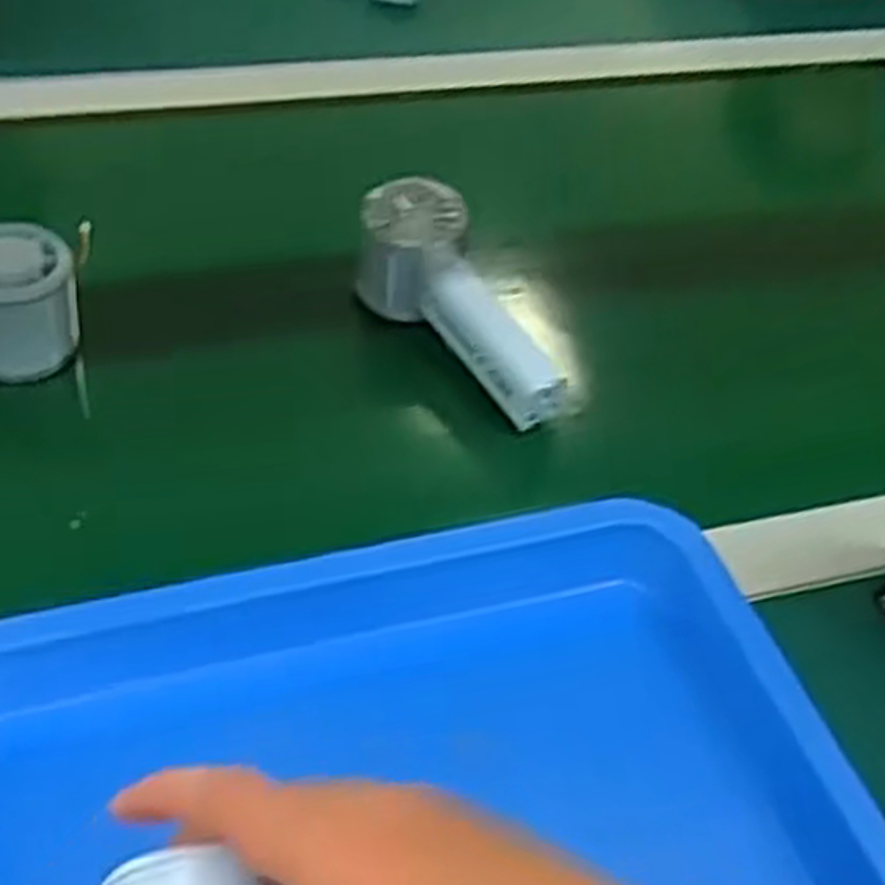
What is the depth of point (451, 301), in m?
0.617
